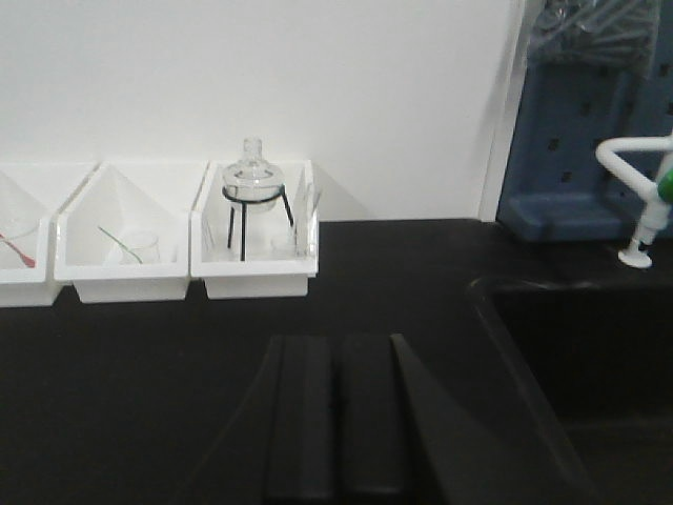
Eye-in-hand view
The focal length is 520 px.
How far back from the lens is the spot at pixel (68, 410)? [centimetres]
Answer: 52.0
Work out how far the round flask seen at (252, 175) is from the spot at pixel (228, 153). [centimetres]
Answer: 15.7
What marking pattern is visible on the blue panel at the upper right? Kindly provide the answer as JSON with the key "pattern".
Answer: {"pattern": "dark square holes"}
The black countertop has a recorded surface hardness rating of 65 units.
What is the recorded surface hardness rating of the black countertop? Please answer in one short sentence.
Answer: The recorded surface hardness rating is 65 units.
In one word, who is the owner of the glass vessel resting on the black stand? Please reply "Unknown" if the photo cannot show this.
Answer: Unknown
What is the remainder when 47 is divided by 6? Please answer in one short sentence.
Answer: The remainder is 5.
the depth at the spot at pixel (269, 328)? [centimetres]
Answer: 63.3
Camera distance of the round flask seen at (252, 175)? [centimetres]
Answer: 66.6
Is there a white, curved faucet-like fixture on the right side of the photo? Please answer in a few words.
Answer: Yes, there is.
